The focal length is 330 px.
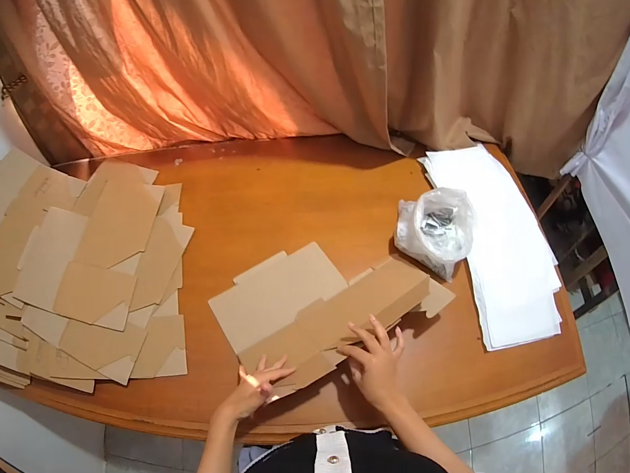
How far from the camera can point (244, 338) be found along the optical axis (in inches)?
23.84

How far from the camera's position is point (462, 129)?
860 mm

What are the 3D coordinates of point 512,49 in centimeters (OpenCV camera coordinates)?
(52.8, -47.9, 63.3)

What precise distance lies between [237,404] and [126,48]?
75.4cm

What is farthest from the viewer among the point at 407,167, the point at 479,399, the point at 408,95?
the point at 407,167

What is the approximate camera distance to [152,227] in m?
0.71

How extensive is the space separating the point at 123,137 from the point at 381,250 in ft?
2.73

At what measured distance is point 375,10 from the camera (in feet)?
1.63

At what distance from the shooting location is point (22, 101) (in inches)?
24.94

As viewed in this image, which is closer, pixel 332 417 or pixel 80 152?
pixel 332 417

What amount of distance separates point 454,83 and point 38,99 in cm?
123.9

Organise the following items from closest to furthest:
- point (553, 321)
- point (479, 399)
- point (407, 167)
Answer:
point (479, 399)
point (553, 321)
point (407, 167)

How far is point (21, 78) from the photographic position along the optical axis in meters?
0.58

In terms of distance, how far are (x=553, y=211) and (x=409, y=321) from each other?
5.677 ft

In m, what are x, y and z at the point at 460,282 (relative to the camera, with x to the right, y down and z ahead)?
(0.315, 0.102, 0.651)

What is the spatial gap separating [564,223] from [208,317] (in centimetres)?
196.9

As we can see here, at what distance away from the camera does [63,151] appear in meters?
0.83

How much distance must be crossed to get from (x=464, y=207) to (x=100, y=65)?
87.9 centimetres

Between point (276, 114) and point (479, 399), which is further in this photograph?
point (276, 114)

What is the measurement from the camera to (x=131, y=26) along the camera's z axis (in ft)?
1.78

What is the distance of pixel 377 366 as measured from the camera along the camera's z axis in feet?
1.50

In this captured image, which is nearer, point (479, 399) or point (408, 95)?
point (479, 399)

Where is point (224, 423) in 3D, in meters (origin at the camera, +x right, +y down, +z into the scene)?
(-0.125, 0.269, 0.398)
